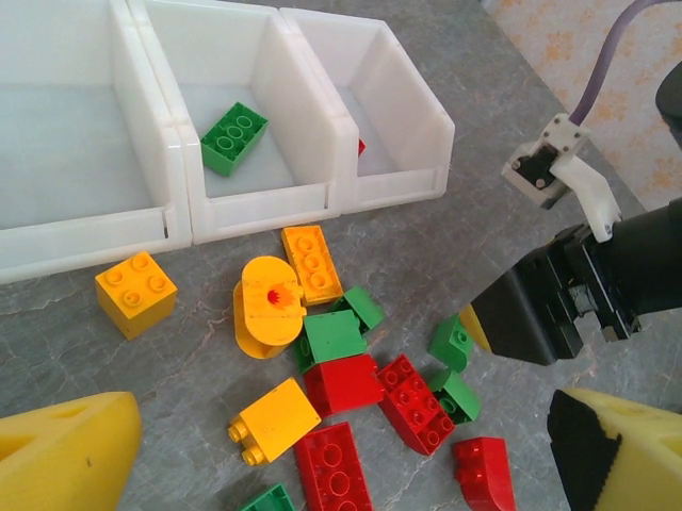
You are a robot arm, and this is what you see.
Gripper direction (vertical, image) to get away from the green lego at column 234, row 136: down.
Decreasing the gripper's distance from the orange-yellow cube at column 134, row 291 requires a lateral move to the left.
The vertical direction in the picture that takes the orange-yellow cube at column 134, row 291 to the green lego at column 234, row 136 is up.
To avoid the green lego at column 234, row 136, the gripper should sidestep right.
